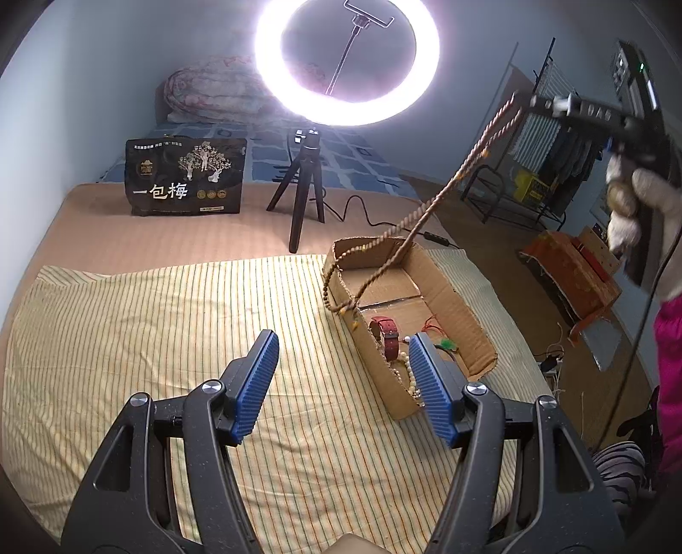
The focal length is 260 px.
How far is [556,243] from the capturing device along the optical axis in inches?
49.17

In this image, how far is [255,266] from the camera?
0.385m

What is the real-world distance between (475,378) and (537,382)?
222 mm

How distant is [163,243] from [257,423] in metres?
0.321

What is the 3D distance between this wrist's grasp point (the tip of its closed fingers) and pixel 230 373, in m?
0.063

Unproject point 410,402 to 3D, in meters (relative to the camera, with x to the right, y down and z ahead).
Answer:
(0.070, 0.137, 0.239)

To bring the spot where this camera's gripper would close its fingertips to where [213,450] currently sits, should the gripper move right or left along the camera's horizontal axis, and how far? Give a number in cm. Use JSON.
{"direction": "left", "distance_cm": 3.1}

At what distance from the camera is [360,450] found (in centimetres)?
23.7

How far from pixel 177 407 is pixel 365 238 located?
367 mm

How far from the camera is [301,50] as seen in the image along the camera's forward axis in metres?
1.089

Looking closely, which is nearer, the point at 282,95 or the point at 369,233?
the point at 282,95

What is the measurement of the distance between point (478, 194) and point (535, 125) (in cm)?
93.7

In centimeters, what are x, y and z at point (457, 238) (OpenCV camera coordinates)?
(67.5, -17.7, 143.4)

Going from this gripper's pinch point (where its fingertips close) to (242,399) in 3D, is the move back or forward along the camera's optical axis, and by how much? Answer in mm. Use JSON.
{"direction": "back", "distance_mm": 61}

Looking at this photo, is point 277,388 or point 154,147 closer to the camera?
point 277,388

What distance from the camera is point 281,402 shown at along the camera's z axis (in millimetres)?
255

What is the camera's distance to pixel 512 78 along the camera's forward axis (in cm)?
140.3

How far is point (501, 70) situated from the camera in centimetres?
135.8

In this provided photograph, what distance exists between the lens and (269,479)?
18.9 centimetres

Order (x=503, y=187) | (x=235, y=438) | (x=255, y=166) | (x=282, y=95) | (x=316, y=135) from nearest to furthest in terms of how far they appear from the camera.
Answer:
(x=235, y=438) < (x=282, y=95) < (x=316, y=135) < (x=255, y=166) < (x=503, y=187)

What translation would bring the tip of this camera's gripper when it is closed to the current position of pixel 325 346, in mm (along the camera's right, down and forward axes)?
(-20, 64, 195)

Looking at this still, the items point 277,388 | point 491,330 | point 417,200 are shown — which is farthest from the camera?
point 417,200

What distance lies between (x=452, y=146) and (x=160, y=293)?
7.193 ft

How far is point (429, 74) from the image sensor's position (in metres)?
0.286

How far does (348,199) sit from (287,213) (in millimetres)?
178

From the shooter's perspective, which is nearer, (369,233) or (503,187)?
(369,233)

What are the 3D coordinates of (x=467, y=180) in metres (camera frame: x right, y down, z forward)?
(1.128, -0.802, 2.083)
